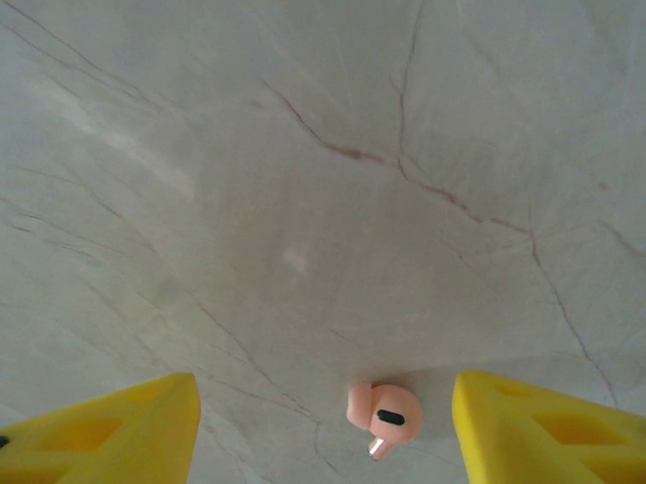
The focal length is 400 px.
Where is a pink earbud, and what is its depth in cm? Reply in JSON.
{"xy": [387, 410], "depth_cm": 11.1}
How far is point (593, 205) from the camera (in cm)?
8.8
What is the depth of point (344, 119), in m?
0.083
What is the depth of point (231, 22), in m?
0.076
